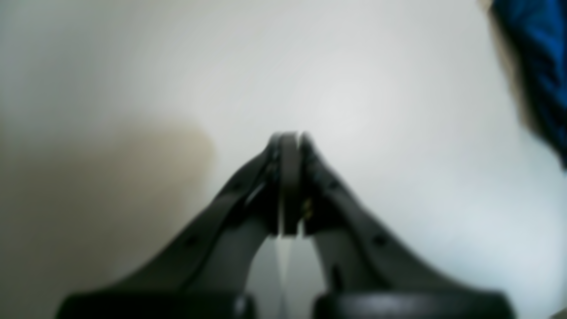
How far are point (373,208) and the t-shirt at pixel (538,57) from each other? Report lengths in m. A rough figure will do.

0.16 m

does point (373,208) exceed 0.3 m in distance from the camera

No

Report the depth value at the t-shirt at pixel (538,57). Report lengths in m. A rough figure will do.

0.17 m

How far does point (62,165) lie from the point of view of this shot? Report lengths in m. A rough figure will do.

0.17 m

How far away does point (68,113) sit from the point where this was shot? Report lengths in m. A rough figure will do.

0.17 m

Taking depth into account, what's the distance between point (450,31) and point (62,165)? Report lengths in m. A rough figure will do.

0.29 m

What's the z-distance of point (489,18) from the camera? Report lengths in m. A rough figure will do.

0.18 m

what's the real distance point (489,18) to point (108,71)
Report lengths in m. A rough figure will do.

0.28 m

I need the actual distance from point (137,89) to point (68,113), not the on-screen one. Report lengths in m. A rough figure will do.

0.05 m

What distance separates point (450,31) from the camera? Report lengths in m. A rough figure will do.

0.17 m

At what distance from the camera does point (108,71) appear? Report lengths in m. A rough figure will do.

0.17 m

